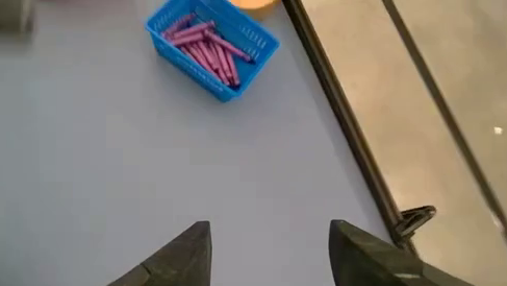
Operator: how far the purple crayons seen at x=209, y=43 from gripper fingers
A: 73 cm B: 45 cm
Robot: B
